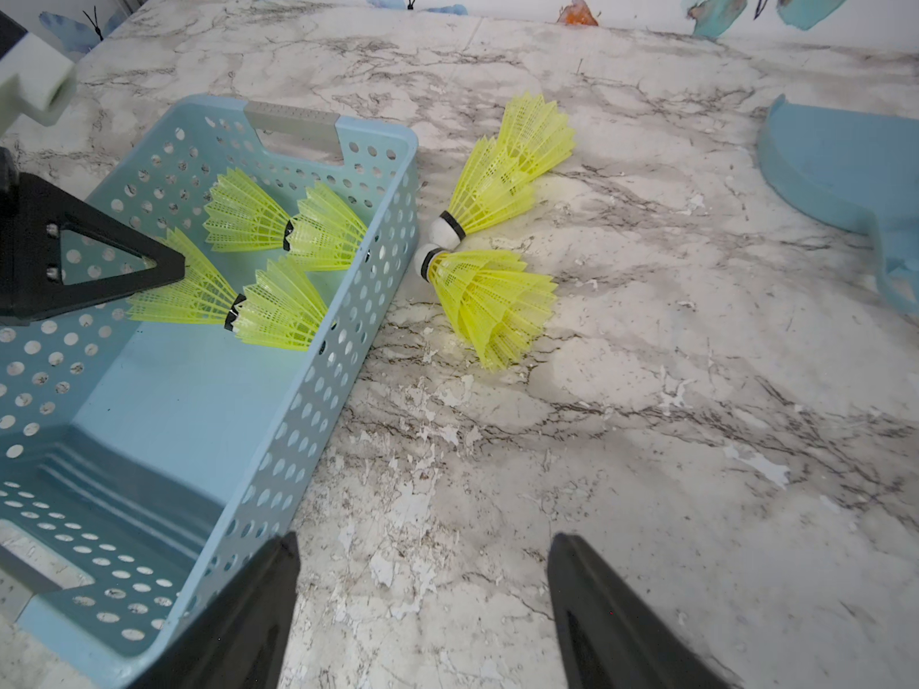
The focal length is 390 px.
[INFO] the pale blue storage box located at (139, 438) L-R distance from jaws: Left by 19 centimetres.
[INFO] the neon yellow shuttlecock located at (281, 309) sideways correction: Left by 9 centimetres.
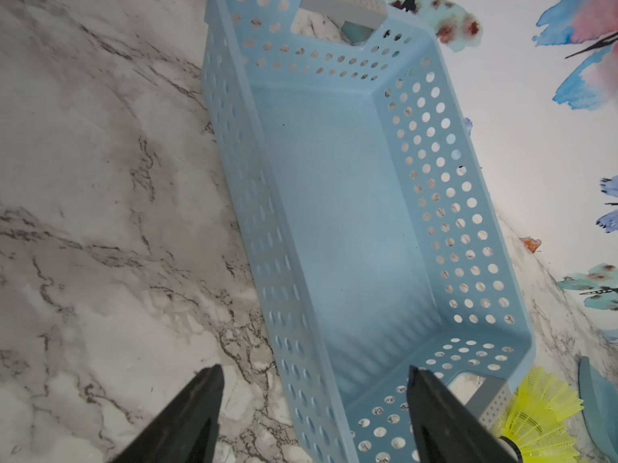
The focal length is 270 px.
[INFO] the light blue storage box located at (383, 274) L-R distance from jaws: Right by 7 centimetres.
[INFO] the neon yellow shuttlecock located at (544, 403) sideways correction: Right by 27 centimetres.
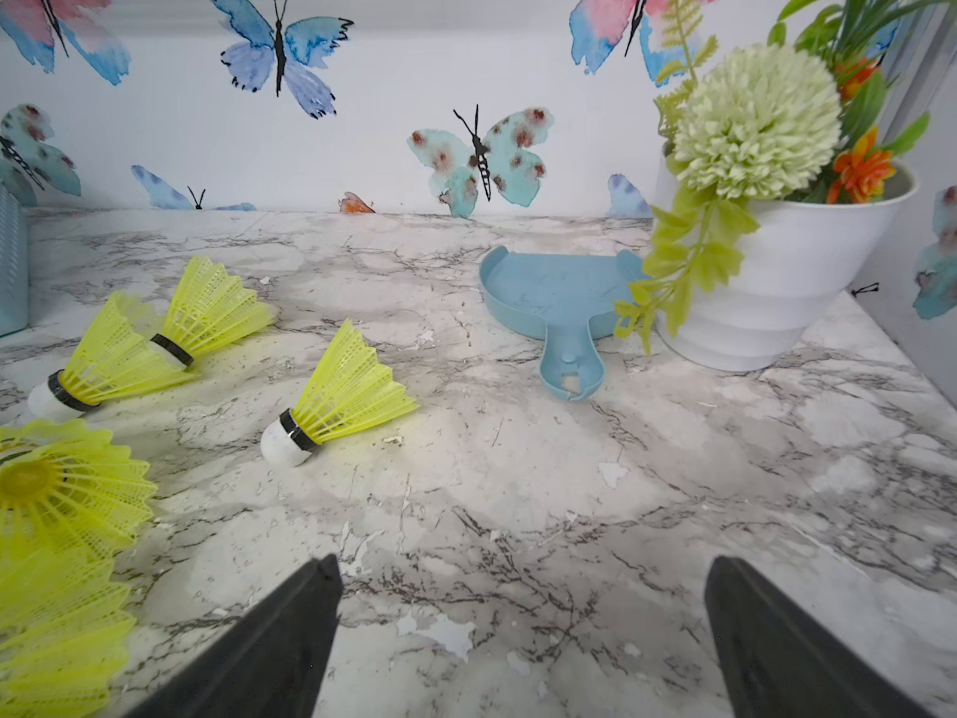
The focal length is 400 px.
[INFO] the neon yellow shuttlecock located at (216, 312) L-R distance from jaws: Left by 20 centimetres.
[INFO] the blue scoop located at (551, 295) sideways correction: Right by 3 centimetres.
